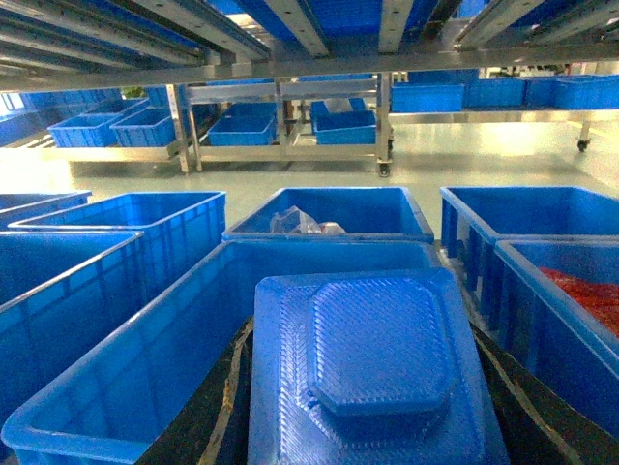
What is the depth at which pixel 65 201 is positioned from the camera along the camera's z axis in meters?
1.072

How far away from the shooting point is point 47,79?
0.985 meters

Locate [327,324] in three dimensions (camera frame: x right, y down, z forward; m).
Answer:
(0.002, 0.015, 0.068)

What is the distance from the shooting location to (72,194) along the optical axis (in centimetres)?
113.4

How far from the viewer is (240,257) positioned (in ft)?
2.044

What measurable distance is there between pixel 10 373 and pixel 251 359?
480 mm

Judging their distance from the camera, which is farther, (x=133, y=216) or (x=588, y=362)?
(x=133, y=216)

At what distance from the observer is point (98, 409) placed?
12.15 inches

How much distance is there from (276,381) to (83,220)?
1.059 meters

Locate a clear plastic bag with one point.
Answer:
(300,222)

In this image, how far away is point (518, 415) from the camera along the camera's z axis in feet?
0.204

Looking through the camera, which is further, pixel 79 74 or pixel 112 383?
pixel 79 74

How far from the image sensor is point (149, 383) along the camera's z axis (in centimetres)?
38.0

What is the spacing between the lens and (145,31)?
2.236ft

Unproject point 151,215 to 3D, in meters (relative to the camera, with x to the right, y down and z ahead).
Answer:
(-0.483, -0.074, 1.124)

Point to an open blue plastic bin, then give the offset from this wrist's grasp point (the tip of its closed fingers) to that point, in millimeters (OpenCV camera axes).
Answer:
(145,377), offset (-176, 109, 274)

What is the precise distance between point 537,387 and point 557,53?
3.088 ft

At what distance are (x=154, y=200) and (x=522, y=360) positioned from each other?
1000 millimetres

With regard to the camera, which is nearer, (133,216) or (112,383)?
(112,383)
